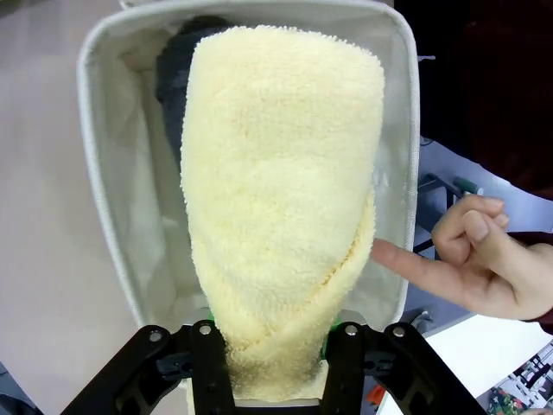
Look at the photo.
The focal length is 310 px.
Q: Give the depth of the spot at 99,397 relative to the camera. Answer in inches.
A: Approximately 2.7 in
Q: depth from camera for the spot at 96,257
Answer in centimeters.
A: Approximately 29.8 cm
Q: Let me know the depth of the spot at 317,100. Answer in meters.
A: Approximately 0.080 m
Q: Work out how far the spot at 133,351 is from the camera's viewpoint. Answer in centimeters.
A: Approximately 9.0 cm
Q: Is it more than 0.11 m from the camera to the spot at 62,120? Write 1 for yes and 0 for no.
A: 1
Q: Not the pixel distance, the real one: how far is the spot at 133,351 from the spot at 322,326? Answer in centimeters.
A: Approximately 6.5 cm
